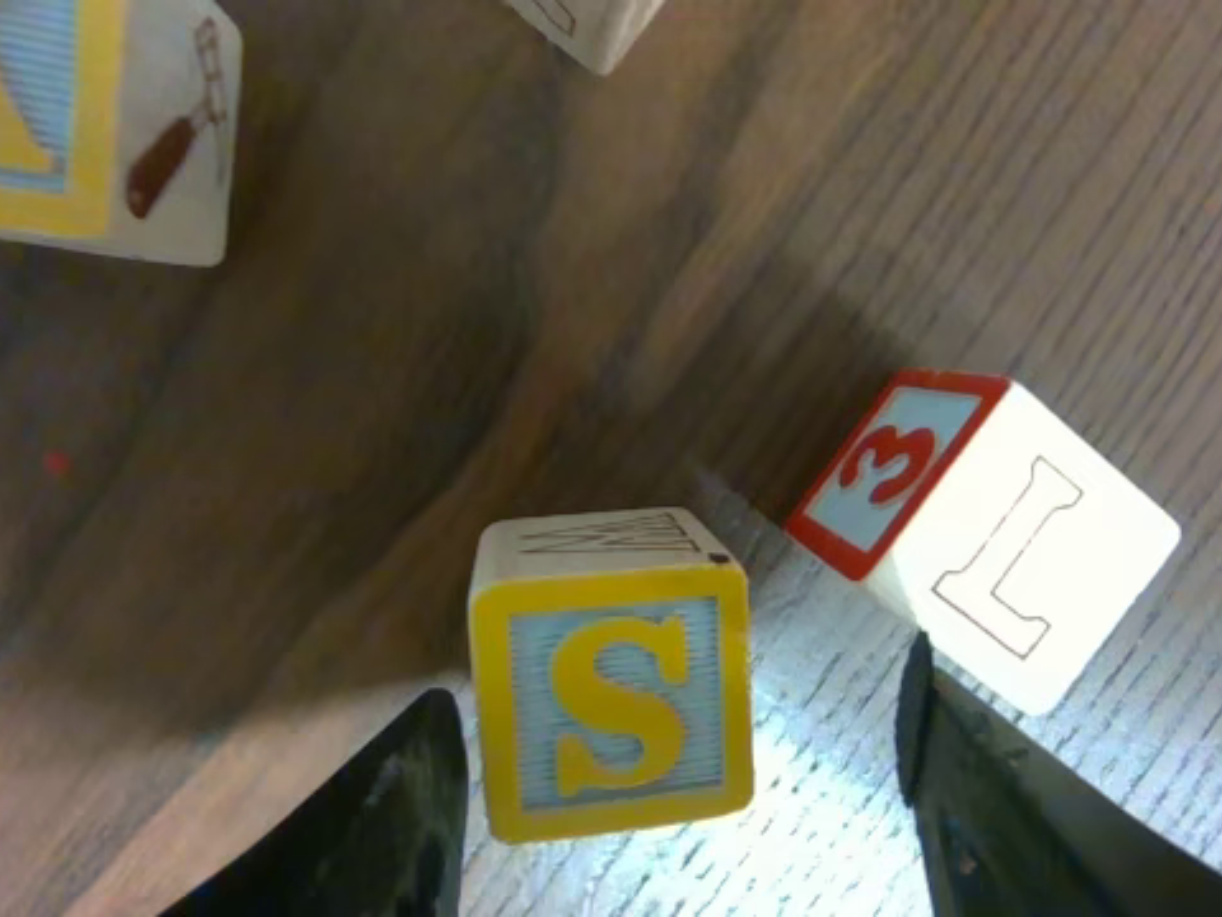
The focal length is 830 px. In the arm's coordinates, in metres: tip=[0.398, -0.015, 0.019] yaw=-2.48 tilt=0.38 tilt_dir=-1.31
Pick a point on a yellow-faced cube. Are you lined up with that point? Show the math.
Yellow-faced cube: pixel (49, 105)
Where the gripper would land: (665, 758)
Offset right in the picture ≈ -0.056 m
Offset up in the picture ≈ 0.068 m
Picture right, in the arm's axes = (cos(yaw), sin(yaw)) = (cos(-2.48), sin(-2.48)) = (-0.789, -0.614)
Picture up, in the arm's axes = (-sin(yaw), cos(yaw)) = (0.614, -0.789)
Move = offset right × picture right + offset up × picture up = -0.056 × (-0.789, -0.614) + 0.068 × (0.614, -0.789) = (0.086, -0.019) m
Goal = tip + move = (0.398, -0.015) + (0.086, -0.019) = (0.484, -0.034) m
Distance to move = √(0.086² + (-0.019)²) = 0.088 m
Lined up (within 0.02 m)? 0.088 ≥ 0.02, so no
